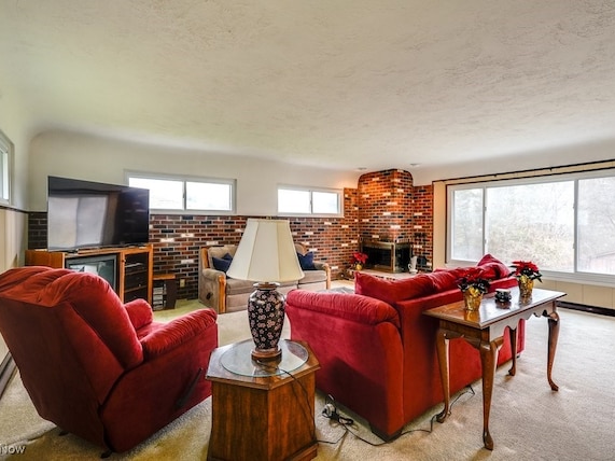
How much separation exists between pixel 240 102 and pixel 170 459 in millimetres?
2731

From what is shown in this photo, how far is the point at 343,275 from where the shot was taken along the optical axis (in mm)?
6931

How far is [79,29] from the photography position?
187 centimetres

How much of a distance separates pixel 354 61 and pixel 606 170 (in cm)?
430

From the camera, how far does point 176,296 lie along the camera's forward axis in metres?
4.68

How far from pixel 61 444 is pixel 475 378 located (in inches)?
106

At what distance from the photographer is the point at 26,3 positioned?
1.64 metres

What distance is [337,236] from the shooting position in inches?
270

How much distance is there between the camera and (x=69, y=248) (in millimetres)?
3509

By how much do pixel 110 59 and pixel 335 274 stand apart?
5444mm

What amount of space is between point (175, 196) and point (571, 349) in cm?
533

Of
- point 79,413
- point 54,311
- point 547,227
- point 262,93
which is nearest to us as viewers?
point 54,311

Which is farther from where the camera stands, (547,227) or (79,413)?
(547,227)

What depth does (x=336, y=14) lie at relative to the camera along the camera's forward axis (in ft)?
5.63

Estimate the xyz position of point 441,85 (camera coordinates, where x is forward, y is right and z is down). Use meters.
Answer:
(2.60, 1.10, -1.19)

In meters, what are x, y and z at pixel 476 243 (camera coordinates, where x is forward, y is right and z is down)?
(5.76, 3.08, 0.24)

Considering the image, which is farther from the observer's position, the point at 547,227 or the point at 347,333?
the point at 547,227

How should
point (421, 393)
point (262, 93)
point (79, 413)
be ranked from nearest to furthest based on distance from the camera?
point (79, 413), point (421, 393), point (262, 93)

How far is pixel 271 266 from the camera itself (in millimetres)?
1635

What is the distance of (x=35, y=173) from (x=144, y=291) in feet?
6.41

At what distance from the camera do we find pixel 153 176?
481 centimetres

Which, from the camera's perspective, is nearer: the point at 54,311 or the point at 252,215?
the point at 54,311

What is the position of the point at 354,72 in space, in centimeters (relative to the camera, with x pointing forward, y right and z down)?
(239, 36, -119)
